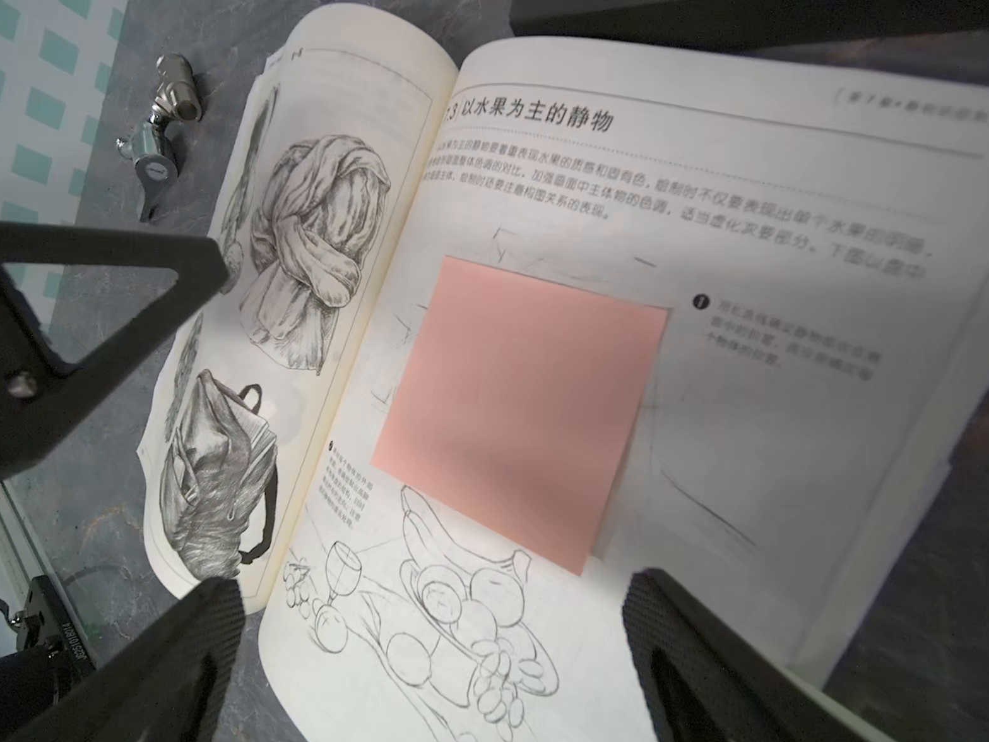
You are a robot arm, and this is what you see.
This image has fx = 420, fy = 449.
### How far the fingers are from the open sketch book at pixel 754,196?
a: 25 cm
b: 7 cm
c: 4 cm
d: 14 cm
d

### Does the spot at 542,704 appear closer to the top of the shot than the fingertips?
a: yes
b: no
b

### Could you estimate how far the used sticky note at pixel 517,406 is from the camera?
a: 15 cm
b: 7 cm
a

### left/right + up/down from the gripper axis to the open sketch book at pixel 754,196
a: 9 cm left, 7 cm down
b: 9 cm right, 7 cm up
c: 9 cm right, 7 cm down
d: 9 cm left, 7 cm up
b

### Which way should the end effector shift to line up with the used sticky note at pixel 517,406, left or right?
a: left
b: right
b

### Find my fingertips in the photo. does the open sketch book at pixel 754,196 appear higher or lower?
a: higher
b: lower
a

